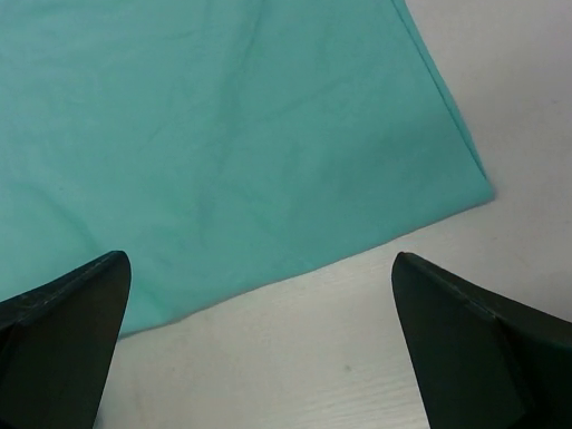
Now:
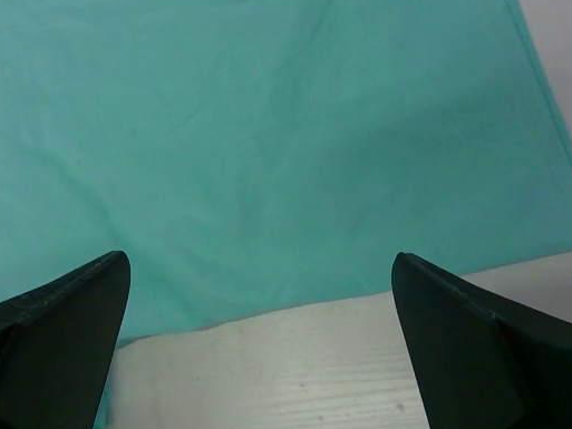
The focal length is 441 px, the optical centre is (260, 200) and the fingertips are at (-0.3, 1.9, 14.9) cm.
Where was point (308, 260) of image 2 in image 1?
[257, 247]
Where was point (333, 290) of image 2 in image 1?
[281, 271]
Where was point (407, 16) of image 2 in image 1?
[321, 31]
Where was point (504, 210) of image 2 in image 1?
[412, 181]
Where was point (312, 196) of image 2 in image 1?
[256, 190]
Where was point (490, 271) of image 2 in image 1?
[408, 235]
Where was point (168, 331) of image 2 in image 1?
[144, 327]
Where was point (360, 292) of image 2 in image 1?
[303, 270]
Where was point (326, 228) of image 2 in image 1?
[270, 217]
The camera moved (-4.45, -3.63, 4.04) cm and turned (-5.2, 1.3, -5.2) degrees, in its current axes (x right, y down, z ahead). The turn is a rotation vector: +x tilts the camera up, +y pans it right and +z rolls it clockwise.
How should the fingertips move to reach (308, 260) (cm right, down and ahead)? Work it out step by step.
Match in image 1: (257, 247)
Lens distortion: small
With the camera's turn undone = (257, 247) rotated by (5.2, -1.3, 5.2) degrees = (245, 206)
Parallax in x = 245 - 308 = -63 px
Pixels from centre = 245 - 260 = -15 px
Depth = (focal length × move right - pixels from centre × move ahead) / parallax = (441 × (-4.45) - (-15) × 4.04) / (-63) = (-1962.45 - (-60.6)) / (-63) = -1901.85 / (-63) = 30.2 cm
Right of the camera = (x - centre x) × depth / focal length = (308 - 260) × 30.2 / 441 = 3.3 cm
Down from the camera = (y - centre y) × depth / focal length = (260 - 200) × 30.2 / 441 = 4.1 cm
Offset = (right, down, depth) - fingertips = (3.3, 4.1, 30.2) - (-0.3, 1.9, 14.9) = (3.6, 2.2, 15.3) cm
Would closing now pinch that exact spot? no
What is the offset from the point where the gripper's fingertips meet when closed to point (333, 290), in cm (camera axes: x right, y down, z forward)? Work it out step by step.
Match in image 1: (281, 271)
Lens distortion: small
With the camera's turn undone = (281, 271) rotated by (5.2, -1.3, 5.2) degrees = (266, 232)
Parallax in x = 266 - 333 = -67 px
Pixels from centre = 266 - 260 = 6 px
Depth = (focal length × move right - pixels from centre × move ahead) / parallax = (441 × (-4.45) - 6 × 4.04) / (-67) = (-1962.45 - 24.24) / (-67) = -1986.69 / (-67) = 29.7 cm
Right of the camera = (x - centre x) × depth / focal length = (333 - 260) × 29.7 / 441 = 4.9 cm
Down from the camera = (y - centre y) × depth / focal length = (290 - 200) × 29.7 / 441 = 6.1 cm
Offset = (right, down, depth) - fingertips = (4.9, 6.1, 29.7) - (-0.3, 1.9, 14.9) = (5.2, 4.2, 14.8) cm
Would closing now pinch that exact spot? no
